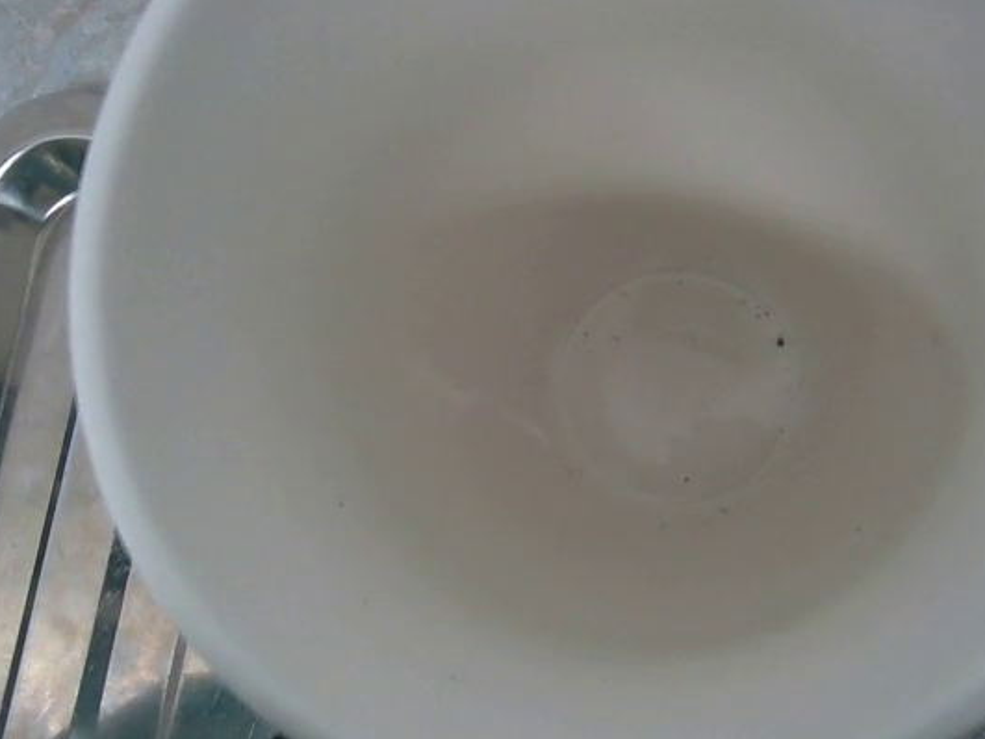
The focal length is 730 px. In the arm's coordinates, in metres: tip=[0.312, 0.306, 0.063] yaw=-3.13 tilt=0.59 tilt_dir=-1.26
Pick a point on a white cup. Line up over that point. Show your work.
White cup: pixel (620, 398)
Spot straight below the gripper: (605, 663)
Offset right in the image ≈ -0.006 m (measured parallel to the ground, though from here the point appears right of the landing spot)
Offset up in the image ≈ 0.041 m
Image right, in the arm's axes = (cos(yaw), sin(yaw)) = (cos(-3.13), sin(-3.13)) = (-1.000, -0.012)
Image up, in the arm's axes = (-sin(yaw), cos(yaw)) = (0.012, -1.000)
Move = offset right * image right + offset up * image up = -0.006 * (-1.000, -0.012) + 0.041 * (0.012, -1.000) = (0.006, -0.041) m
Target = tip + move = (0.312, 0.306) + (0.006, -0.041) = (0.318, 0.265) m
Length of the move = sqrt(0.006^2 + (-0.041)^2) = 0.041 m
Lined up already (within 0.02 m)? 0.041 >= 0.02, so no
